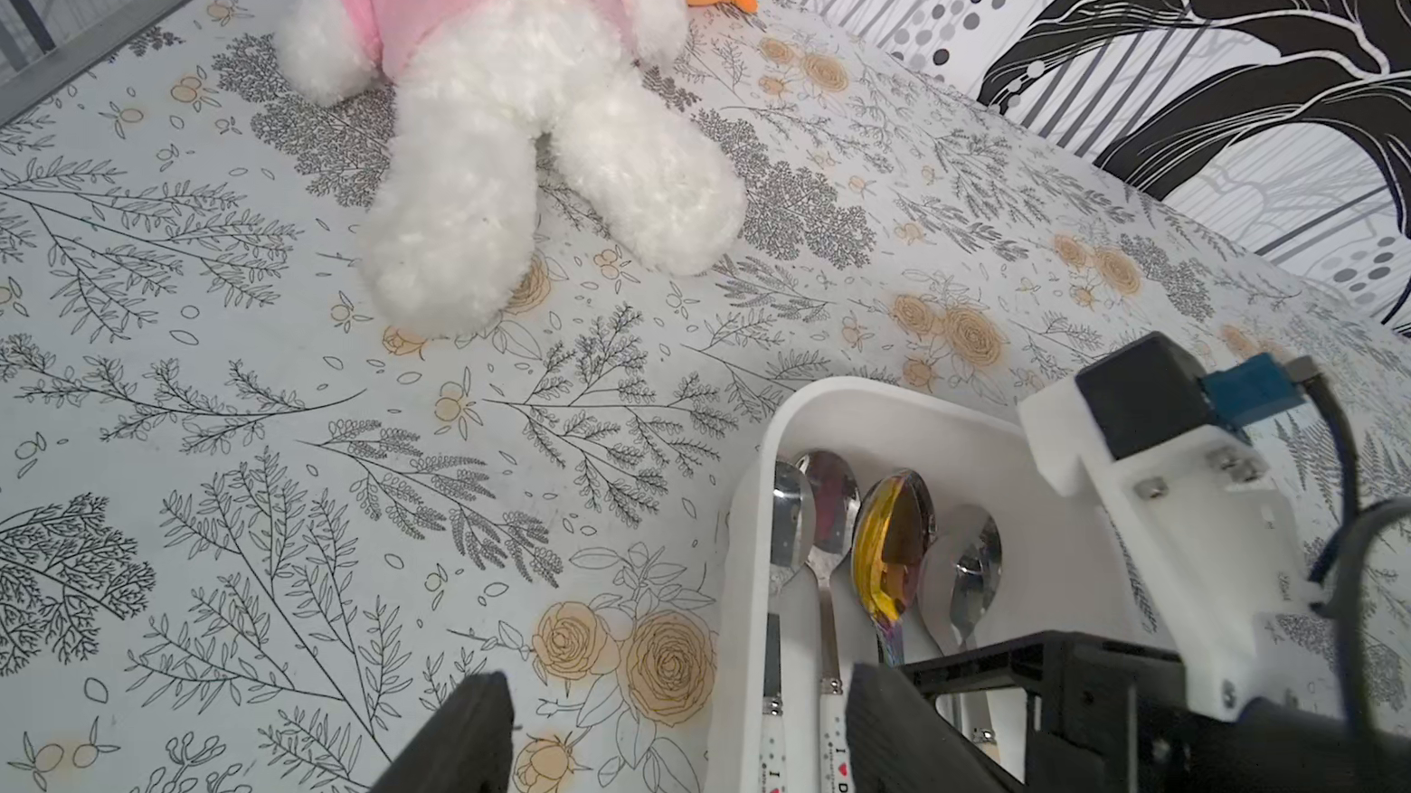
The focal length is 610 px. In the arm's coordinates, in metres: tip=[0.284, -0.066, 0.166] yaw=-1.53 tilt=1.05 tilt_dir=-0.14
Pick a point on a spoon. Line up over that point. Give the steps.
Spoon: pixel (898, 523)
Spot straight below the gripper: (545, 725)
Gap right in the picture ≈ 0.139 m
Gap up in the picture ≈ 0.070 m
Picture right, in the arm's axes = (cos(yaw), sin(yaw)) = (cos(-1.53), sin(-1.53)) = (0.041, -0.999)
Picture up, in the arm's axes = (-sin(yaw), cos(yaw)) = (0.999, 0.041)
Move = gap right * picture right + gap up * picture up = 0.139 * (0.041, -0.999) + 0.070 * (0.999, 0.041) = (0.076, -0.136) m
Target = tip + move = (0.284, -0.066) + (0.076, -0.136) = (0.360, -0.202) m
Length of the move = sqrt(0.076^2 + (-0.136)^2) = 0.156 m
Lined up to begin with (within 0.02 m)? 0.156 >= 0.02, so no
